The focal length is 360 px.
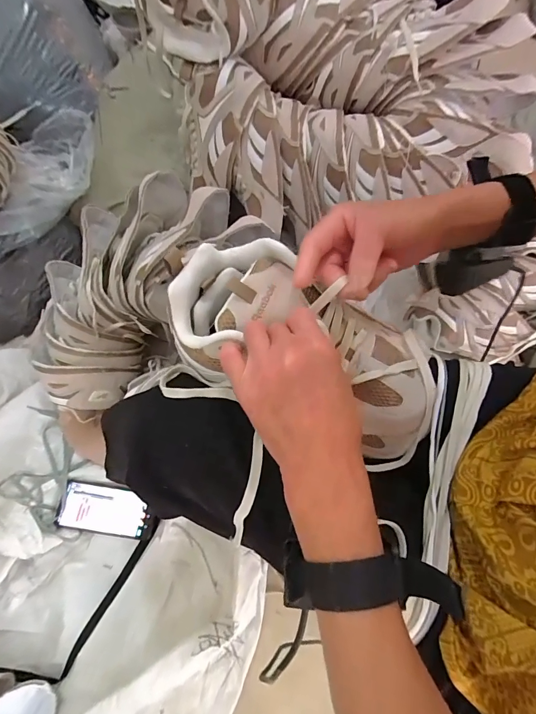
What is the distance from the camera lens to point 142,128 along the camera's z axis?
711mm

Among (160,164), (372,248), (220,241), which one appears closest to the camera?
(372,248)

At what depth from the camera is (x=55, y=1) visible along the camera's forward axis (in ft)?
3.050

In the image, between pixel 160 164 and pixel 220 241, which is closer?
pixel 220 241

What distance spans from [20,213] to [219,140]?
454mm

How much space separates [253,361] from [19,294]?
0.721m

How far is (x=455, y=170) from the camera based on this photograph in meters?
0.507

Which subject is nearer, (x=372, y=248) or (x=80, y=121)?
(x=372, y=248)

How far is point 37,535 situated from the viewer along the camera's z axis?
59.2 centimetres

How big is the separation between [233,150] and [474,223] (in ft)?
1.206

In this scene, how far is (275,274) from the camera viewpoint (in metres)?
0.300

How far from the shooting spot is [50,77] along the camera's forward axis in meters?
0.814

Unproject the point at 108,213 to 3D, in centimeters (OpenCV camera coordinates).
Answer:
(-30.3, -27.3, 68.6)

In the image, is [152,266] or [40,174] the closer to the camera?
[152,266]

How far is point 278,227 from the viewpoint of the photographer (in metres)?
0.552

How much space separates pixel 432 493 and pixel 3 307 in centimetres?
81.0

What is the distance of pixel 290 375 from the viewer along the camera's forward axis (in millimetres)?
217

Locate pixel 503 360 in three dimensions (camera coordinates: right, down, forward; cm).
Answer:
(44.2, 0.6, 67.5)

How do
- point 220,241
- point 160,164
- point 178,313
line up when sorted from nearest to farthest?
point 178,313
point 220,241
point 160,164

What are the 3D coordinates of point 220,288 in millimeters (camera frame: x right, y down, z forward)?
(-45, -64, 338)

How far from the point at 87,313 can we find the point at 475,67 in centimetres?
67.9

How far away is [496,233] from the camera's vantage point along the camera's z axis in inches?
11.55

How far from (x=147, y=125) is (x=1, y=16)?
507 mm
